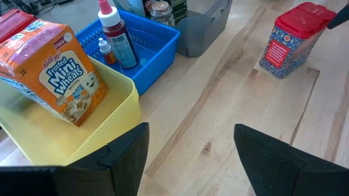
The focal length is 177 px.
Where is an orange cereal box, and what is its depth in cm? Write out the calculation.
Location: (60, 76)
Edge pixels: (33, 99), (74, 36)
Size in the image = sqrt((74 - 33)^2 + (99 - 36)^2) = 75 px
Actual size: about 8.3 cm
Distance = focal length * actual size / size in the image = 177 * 8.3 / 75 = 19.6 cm
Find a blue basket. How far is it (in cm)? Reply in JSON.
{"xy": [155, 41], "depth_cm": 30.3}
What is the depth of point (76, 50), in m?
0.206
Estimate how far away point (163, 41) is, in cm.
29.2
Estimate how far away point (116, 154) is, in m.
0.067
